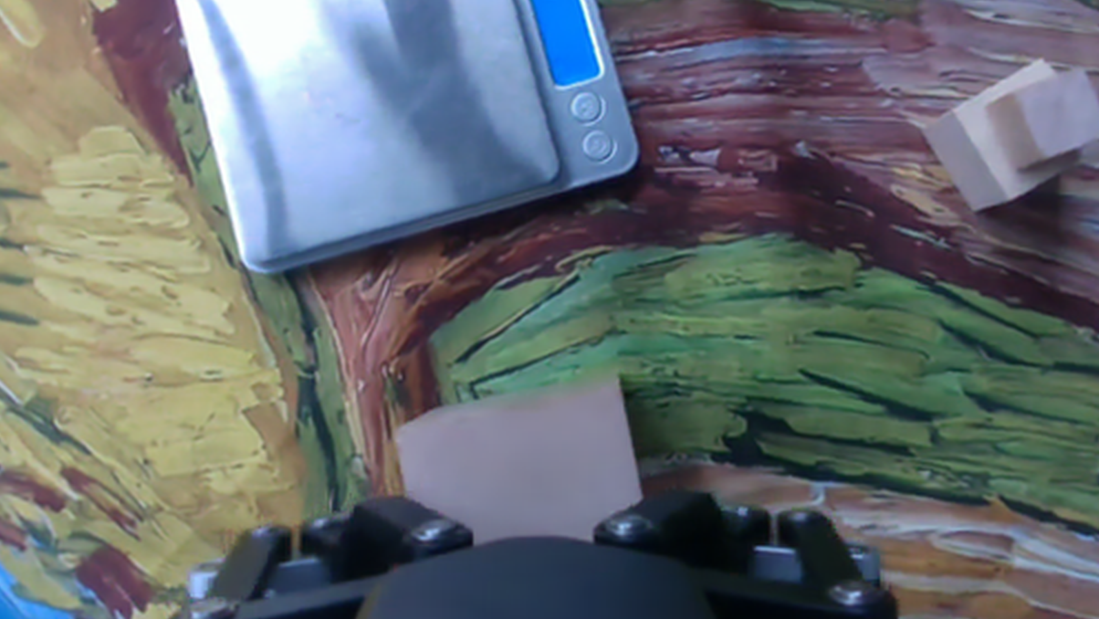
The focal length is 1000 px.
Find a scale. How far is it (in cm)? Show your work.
Location: (399, 45)
Edges: (209, 119), (595, 8)
Apparent size = √((595 - 209)² + (119 - 8)²) = 402 px
Actual size ≈ 12.4 cm
Distance = focal length × actual size / apparent size = 1000 × 12.4 / 402 = 30.8 cm
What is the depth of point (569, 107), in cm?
30.5
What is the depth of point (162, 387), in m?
0.312
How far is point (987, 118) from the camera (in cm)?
27.5
